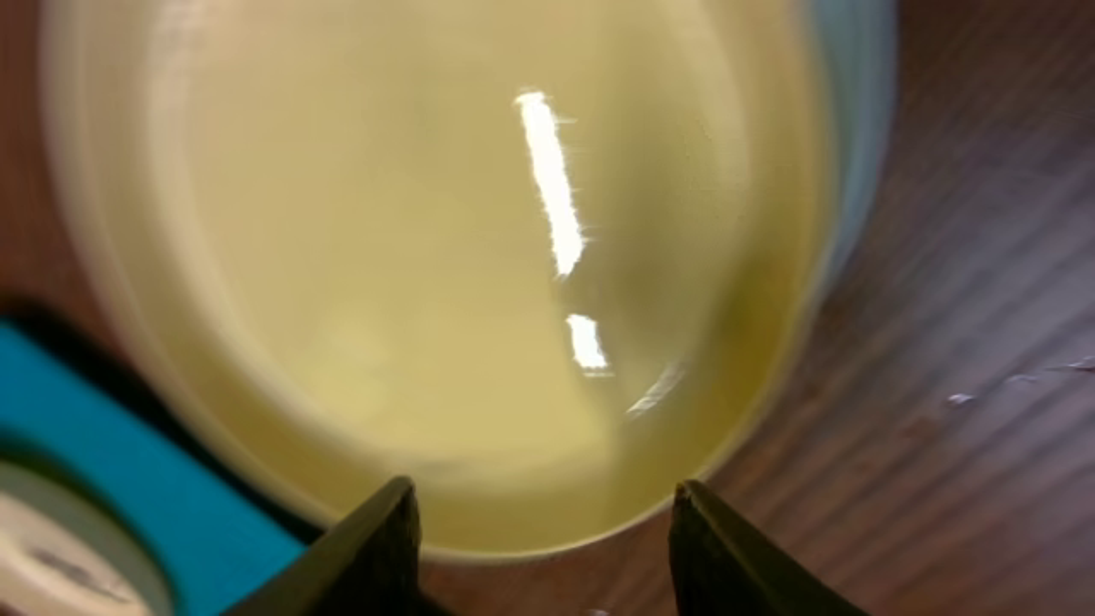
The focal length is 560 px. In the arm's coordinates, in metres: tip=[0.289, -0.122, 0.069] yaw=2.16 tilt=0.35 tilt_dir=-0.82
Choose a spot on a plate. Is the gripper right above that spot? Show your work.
Plate: pixel (447, 257)
Where the gripper would land: (629, 319)
Offset right in the picture ~ -0.055 m
Offset up in the picture ~ 0.011 m
Picture right, in the arm's axes = (cos(yaw), sin(yaw)) = (cos(2.16), sin(2.16)) = (-0.556, 0.831)
Picture up, in the arm's axes = (-sin(yaw), cos(yaw)) = (-0.831, -0.556)
Move = offset right * picture right + offset up * picture up = -0.055 * (-0.556, 0.831) + 0.011 * (-0.831, -0.556) = (0.021, -0.052) m
Target = tip + move = (0.289, -0.122) + (0.021, -0.052) = (0.310, -0.174) m
Length of the move = sqrt(0.021**2 + (-0.052)**2) = 0.056 m
Lined up (within 0.02 m)? 0.056 >= 0.02, so no
